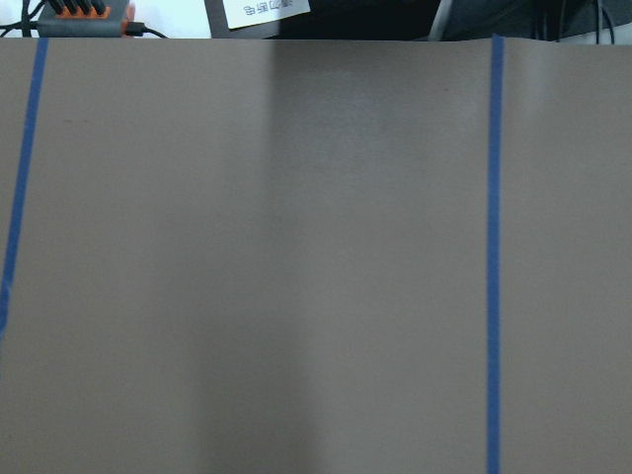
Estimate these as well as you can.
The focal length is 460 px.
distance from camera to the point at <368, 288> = 36.4 centimetres
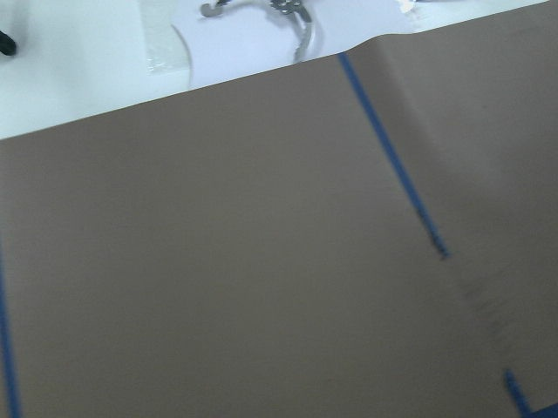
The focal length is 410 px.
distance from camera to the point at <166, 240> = 38.9 centimetres
